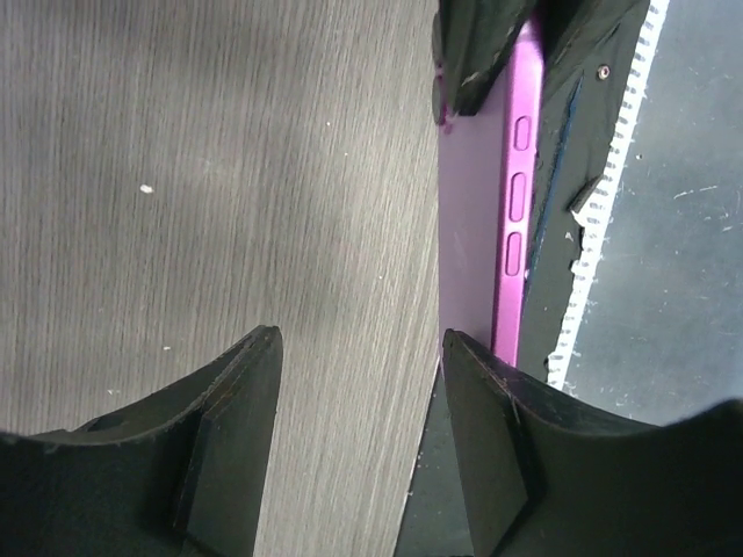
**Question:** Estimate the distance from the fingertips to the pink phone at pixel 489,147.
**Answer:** The Euclidean distance from the gripper fingertips to the pink phone at pixel 489,147 is 72 millimeters.

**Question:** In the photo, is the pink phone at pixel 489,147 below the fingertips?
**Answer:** No.

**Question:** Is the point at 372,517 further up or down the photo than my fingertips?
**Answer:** In the photo, the point at 372,517 appears further down.

